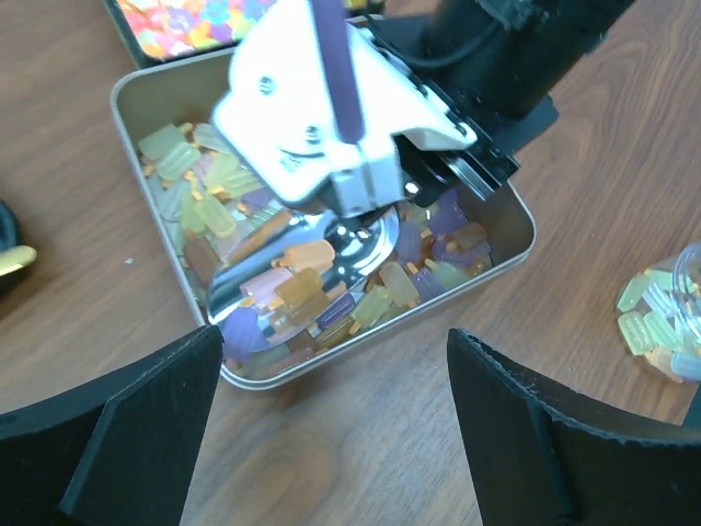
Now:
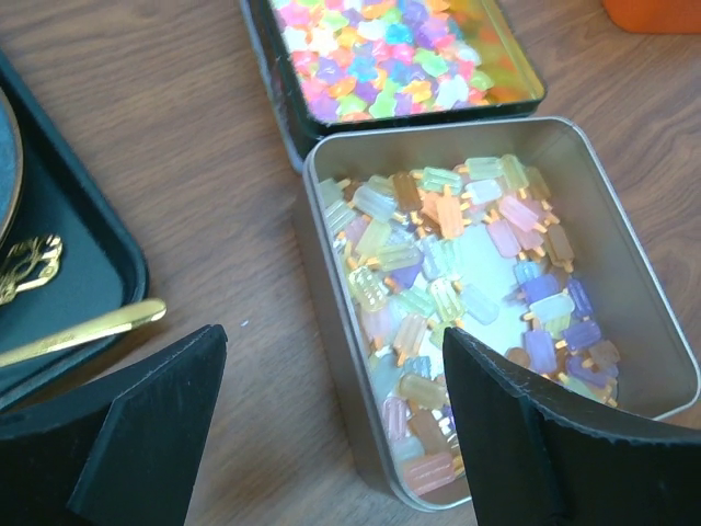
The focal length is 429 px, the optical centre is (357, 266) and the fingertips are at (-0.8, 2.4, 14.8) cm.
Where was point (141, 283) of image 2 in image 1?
[10, 235]
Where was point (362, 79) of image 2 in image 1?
[215, 22]
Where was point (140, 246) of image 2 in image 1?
[15, 208]
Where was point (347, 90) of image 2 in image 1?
[203, 34]
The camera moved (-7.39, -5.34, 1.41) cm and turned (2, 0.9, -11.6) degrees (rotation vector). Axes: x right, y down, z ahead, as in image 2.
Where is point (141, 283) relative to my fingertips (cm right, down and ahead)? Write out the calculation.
Match in image 1: (10, 235)
Lens distortion: small
Corrected for the turn = (10, 235) rotated by (-2, -0.9, 11.6) degrees = (12, 179)
Disparity in x = 12 − 141 = -129 px
Pixels from centre = 12 − 357 = -345 px
Depth = (focal length × move right − pixels from centre × move ahead) ÷ disparity = (429 × (-7.39) − (-345) × 1.41) ÷ (-129) = (-3170.31 − (-486.45)) ÷ (-129) = -2683.86 ÷ (-129) = 20.8 cm
Right of the camera = (x − centre x) × depth ÷ focal length = (141 − 357) × 20.8 ÷ 429 = -10.5 cm
Down from the camera = (y − centre y) × depth ÷ focal length = (283 − 266) × 20.8 ÷ 429 = 0.8 cm
From the fingertips = (right, down, depth) − fingertips = (-10.5, 0.8, 20.8) − (-0.8, 2.4, 14.8) = (-9.7, -1.6, 6.0) cm
Would closing now pinch that exact spot? no
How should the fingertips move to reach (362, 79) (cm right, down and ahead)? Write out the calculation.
Match in image 1: (215, 22)
Lens distortion: small
Corrected for the turn = (215, 22) rotated by (-2, -0.9, 11.6) degrees = (260, 17)
Disparity in x = 260 − 362 = -102 px
Pixels from centre = 260 − 357 = -97 px
Depth = (focal length × move right − pixels from centre × move ahead) ÷ disparity = (429 × (-7.39) − (-97) × 1.41) ÷ (-102) = (-3170.31 − (-136.77)) ÷ (-102) = -3033.54 ÷ (-102) = 29.7 cm
Right of the camera ≈ 0.3 cm
Down from the camera ≈ -13.1 cm
From the fingertips = (right, down, depth) − fingertips = (0.3, -13.1, 29.7) − (-0.8, 2.4, 14.8) = (1.1, -15.5, 14.9) cm
Would closing now pinch that exact spot? no
